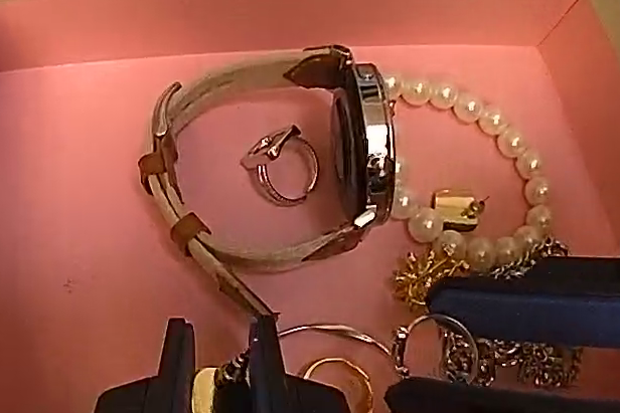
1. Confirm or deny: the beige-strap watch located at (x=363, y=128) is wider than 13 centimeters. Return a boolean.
false
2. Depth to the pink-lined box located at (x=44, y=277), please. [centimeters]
15 centimeters
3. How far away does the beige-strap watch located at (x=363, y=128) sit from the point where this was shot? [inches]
5 inches
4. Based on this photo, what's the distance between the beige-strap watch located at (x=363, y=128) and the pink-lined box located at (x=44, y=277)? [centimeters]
9 centimeters
